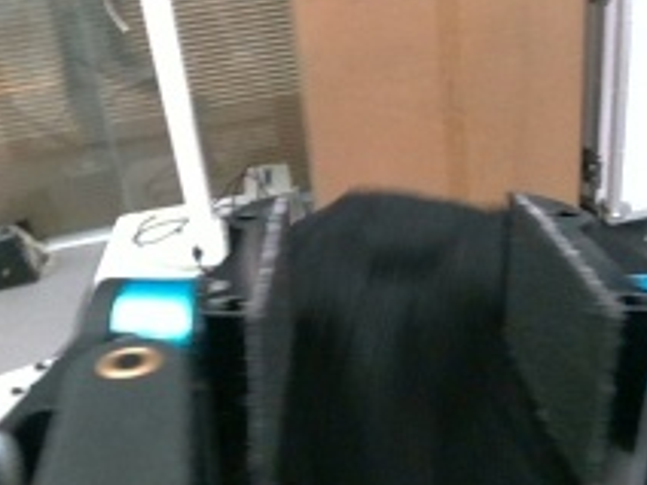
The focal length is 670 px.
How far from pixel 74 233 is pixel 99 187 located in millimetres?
215

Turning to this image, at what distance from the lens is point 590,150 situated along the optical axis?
1.862 metres

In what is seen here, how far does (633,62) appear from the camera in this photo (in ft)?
5.500

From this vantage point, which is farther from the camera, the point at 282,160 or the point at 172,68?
the point at 282,160

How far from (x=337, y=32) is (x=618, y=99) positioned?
765 mm

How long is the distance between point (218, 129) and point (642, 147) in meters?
1.442

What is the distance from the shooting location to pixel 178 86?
74.95 inches

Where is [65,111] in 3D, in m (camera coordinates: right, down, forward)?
(-0.936, -0.478, 2.405)

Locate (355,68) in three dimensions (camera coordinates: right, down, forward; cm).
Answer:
(8.1, -44.0, 166.2)

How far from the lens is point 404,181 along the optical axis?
70.03 inches

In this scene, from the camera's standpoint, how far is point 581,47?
1723mm

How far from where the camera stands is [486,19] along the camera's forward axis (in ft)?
5.404

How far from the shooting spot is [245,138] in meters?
2.496

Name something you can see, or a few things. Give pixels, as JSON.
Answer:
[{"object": "hat", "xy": [389, 456]}]

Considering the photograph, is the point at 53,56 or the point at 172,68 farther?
the point at 53,56

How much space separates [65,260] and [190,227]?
23.98 inches

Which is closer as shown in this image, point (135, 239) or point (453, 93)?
point (453, 93)

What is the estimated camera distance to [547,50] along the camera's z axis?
1.704 m
